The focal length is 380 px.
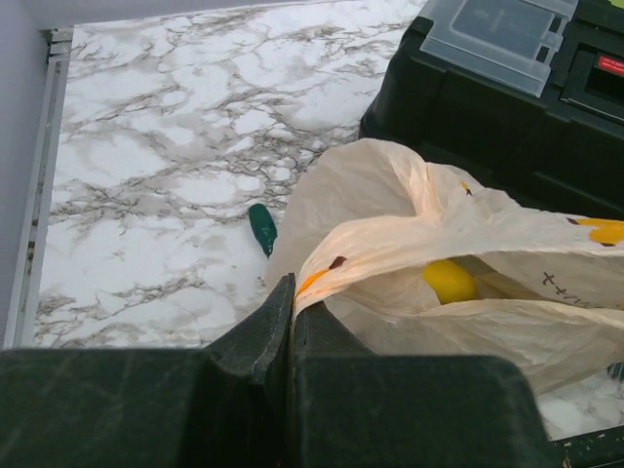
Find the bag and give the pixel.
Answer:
[390,210]

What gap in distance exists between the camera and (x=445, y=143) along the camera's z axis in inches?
13.97

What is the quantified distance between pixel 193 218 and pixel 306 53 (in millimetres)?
330

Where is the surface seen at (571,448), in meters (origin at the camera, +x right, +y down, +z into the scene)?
(0.255, 0.208, 0.374)

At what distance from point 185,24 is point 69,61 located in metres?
0.19

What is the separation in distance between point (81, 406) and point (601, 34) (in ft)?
1.45

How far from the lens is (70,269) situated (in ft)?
1.43

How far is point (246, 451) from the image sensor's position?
0.193 feet

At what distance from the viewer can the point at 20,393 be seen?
0.03 meters

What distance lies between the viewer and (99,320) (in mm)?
412

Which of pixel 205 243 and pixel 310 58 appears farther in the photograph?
pixel 310 58

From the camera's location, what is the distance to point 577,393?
39.6 centimetres

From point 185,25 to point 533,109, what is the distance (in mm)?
562

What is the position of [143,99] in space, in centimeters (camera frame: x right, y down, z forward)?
(-24.8, -20.1, 55.0)

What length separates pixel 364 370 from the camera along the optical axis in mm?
32

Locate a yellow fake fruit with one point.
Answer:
(449, 280)

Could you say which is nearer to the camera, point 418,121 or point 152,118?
point 418,121

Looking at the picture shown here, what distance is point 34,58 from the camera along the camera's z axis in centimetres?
59.0

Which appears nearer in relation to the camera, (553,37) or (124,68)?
(553,37)
